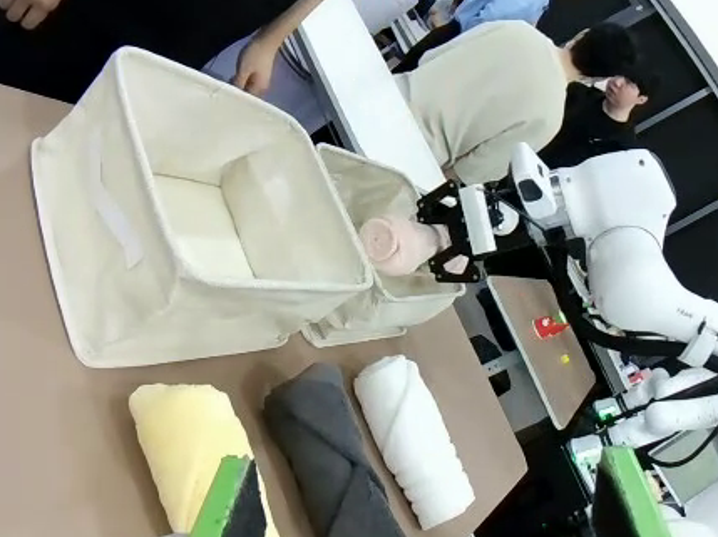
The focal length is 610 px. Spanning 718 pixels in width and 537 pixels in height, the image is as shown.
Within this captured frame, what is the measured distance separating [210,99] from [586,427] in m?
2.018

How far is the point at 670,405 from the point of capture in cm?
186.5

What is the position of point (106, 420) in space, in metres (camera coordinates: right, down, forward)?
(-0.191, 0.111, 0.420)

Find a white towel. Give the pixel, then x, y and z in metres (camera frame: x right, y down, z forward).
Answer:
[414, 437], at (0.062, 0.194, 0.678)

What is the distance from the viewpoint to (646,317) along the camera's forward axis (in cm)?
66.0

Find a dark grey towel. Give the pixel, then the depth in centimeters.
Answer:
(333,465), 52.1 centimeters

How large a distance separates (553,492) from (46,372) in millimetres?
1904

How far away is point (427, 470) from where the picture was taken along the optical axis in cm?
67.0

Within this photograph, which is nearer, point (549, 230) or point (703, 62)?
point (549, 230)

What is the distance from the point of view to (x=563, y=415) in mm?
1995

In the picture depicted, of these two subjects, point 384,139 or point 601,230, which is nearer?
point 601,230

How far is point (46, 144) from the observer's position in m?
0.473

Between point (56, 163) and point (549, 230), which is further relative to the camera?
point (549, 230)

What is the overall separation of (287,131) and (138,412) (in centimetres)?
35.8

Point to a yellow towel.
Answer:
(206, 465)

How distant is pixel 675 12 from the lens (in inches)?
144.09

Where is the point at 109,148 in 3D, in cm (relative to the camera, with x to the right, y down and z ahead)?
(-18.8, -9.1, 42.7)

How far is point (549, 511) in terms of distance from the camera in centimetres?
195.0

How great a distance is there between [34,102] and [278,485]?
16.74 inches

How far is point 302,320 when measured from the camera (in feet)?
2.042
